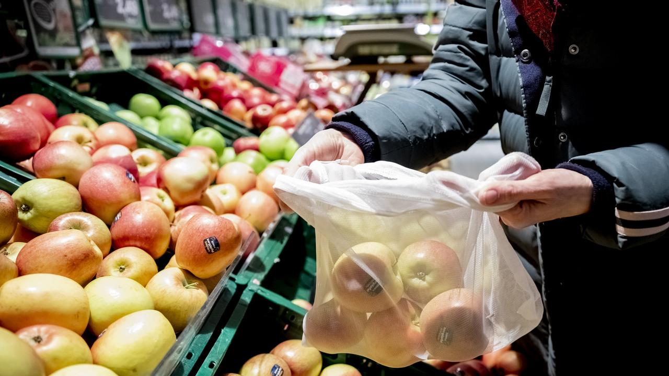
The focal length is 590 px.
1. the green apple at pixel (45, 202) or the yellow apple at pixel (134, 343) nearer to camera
yellow apple
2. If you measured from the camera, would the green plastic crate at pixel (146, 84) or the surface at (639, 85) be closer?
surface at (639, 85)
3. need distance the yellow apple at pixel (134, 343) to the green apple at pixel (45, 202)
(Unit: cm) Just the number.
23.6
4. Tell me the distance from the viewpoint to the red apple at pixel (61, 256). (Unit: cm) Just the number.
56.9
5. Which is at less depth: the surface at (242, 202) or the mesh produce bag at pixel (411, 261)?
mesh produce bag at pixel (411, 261)
